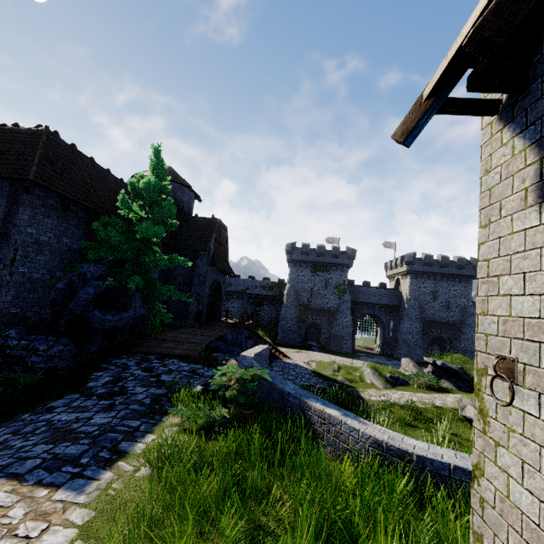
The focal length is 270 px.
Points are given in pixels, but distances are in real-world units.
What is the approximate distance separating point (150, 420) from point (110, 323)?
5.19 meters

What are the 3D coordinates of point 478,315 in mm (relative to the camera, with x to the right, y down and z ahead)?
(2133, 453, 2814)

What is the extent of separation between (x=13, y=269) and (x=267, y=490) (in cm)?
1153

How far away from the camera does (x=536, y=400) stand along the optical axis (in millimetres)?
2068

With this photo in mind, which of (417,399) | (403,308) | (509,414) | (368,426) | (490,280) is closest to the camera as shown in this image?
(509,414)

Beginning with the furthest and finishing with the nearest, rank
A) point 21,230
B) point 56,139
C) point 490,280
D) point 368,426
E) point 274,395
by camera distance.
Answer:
point 56,139 > point 21,230 > point 274,395 > point 368,426 > point 490,280

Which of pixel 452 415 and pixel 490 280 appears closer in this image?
pixel 490 280

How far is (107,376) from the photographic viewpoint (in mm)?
7949

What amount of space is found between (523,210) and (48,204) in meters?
14.1

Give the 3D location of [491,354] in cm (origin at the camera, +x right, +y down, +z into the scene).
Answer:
(208, 78, 257)

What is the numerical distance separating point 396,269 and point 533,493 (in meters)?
52.3

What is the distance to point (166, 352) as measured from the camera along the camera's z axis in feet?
36.3

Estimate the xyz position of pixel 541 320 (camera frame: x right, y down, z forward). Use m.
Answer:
(2.08, 0.37, 2.09)

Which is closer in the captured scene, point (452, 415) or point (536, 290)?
point (536, 290)

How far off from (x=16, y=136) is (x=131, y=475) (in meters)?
14.7

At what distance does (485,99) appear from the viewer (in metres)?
2.78

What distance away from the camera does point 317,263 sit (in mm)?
46062

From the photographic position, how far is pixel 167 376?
8.27 meters

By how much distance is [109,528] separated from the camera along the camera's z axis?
2.76 m

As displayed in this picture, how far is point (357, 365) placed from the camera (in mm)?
32625

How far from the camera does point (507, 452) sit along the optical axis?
2.29 m

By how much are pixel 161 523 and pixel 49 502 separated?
1354mm

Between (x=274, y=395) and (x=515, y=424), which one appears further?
(x=274, y=395)
